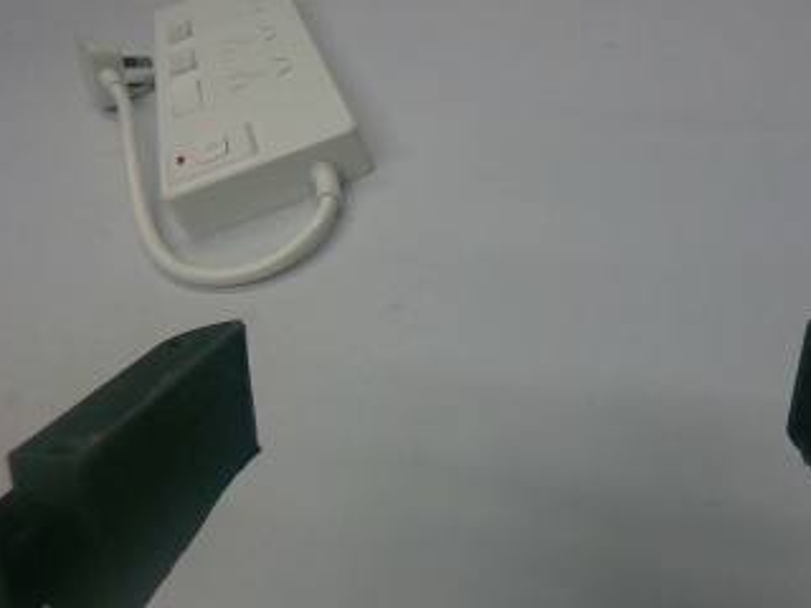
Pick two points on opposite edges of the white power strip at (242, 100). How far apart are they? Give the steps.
Real size ≈ 8.3 cm
Edge pixels: (160, 132), (326, 68)
Size in pixels = √((326 - 160)² + (132 - 68)²) = 178 px
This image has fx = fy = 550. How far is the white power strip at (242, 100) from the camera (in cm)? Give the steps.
Depth = focal length · real size / size in pixels = 550 · 8.3 / 178 = 25.6 cm
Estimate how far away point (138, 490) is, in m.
0.064
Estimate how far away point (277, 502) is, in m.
0.158
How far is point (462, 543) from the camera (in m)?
0.143
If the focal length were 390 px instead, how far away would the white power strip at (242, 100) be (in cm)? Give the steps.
Depth = focal length · real size / size in pixels = 390 · 8.3 / 178 = 18.2 cm
